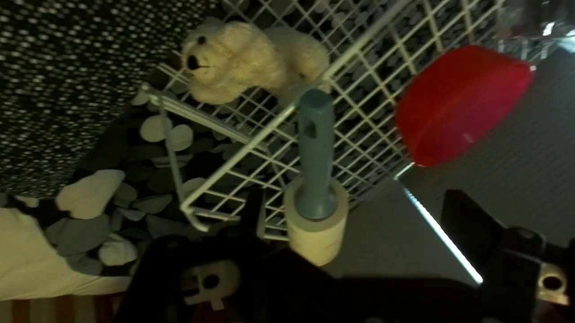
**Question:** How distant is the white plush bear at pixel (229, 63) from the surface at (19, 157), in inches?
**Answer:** roughly 9.7 inches

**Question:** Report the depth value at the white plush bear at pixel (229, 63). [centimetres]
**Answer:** roughly 35.4 centimetres

